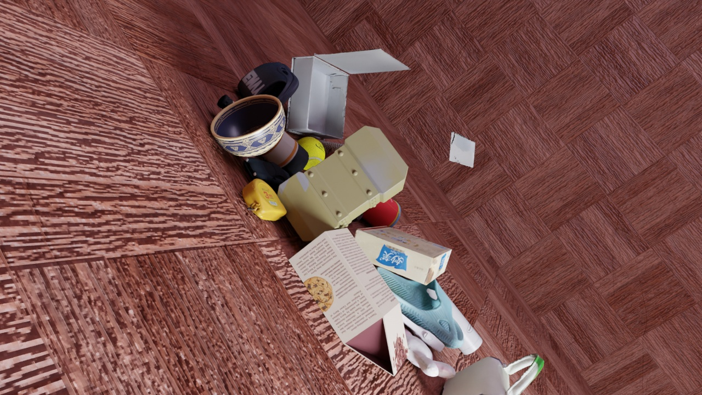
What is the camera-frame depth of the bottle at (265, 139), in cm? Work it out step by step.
Edge pixels: (211, 123), (308, 158)
Real span across the line of sight ≈ 17.5 cm
Span in pixels = √((308 − 211)² + (158 − 123)²) = 103 px
Focal length ≈ 500 px
Distance = focal length × real span / span in pixels = 500 × 17.5 / 103 = 85.0 cm
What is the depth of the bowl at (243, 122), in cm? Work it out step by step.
Edge pixels: (210, 125), (285, 125)
Real span across the line of sight ≈ 11.5 cm
Span in pixels = 285 − 210 = 75 px
Distance = focal length × real span / span in pixels = 500 × 11.5 / 75 = 76.7 cm
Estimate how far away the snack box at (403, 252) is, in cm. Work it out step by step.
Edge pixels: (354, 236), (445, 269)
Real span across the line of sight ≈ 18.9 cm
Span in pixels = √((445 − 354)² + (269 − 236)²) = 97 px
Distance = focal length × real span / span in pixels = 500 × 18.9 / 97 = 97.4 cm
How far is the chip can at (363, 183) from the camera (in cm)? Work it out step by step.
Edge pixels: (324, 203), (400, 157)
Real span across the line of sight ≈ 19.3 cm
Span in pixels = √((400 − 324)² + (203 − 157)²) = 89 px
Distance = focal length × real span / span in pixels = 500 × 19.3 / 89 = 108.4 cm
